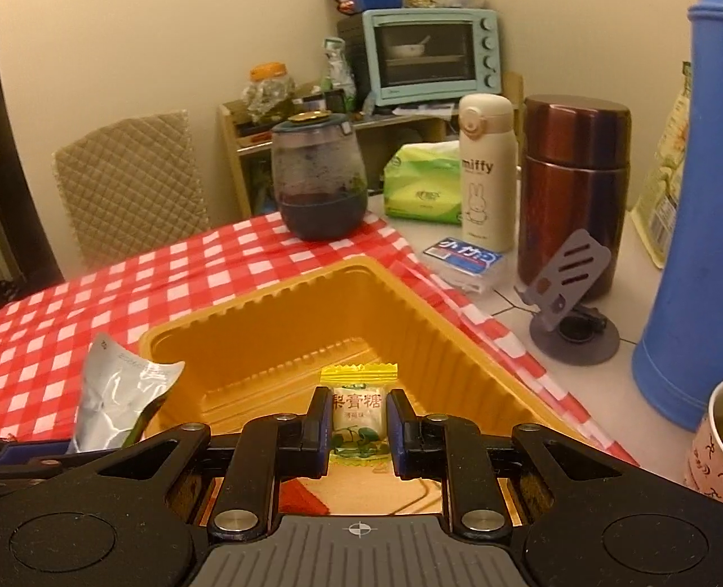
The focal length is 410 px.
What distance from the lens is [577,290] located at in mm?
304

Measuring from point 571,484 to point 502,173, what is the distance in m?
0.426

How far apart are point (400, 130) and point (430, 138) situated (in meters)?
0.097

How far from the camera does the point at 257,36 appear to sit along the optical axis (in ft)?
3.803

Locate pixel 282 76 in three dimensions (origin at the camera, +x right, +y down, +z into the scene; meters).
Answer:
(-0.234, -0.646, 1.125)

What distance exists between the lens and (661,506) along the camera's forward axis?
0.051 metres

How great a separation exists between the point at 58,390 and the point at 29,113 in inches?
47.87

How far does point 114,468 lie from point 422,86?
49.97 inches

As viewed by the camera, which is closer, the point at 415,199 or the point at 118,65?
the point at 415,199

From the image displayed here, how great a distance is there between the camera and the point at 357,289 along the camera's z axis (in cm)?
37.0

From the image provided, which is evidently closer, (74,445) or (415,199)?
(74,445)

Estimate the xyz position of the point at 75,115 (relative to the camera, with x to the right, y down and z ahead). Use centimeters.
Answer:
(-92.9, -58.3, 105.3)

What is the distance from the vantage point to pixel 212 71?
1160mm

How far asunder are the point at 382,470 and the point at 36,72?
1.519 metres

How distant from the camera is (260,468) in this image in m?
0.073

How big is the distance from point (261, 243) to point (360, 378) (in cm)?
47.4

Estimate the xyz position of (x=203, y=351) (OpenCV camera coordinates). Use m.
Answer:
(-0.131, 0.048, 0.330)

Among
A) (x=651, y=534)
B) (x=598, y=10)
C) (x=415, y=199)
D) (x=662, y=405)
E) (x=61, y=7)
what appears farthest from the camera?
(x=61, y=7)

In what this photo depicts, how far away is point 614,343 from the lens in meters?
0.332

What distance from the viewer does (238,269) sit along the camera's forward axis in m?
0.520

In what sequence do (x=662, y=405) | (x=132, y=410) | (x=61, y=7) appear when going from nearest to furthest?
(x=132, y=410) → (x=662, y=405) → (x=61, y=7)

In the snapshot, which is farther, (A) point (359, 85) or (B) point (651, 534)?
(A) point (359, 85)

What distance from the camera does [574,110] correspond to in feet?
1.022
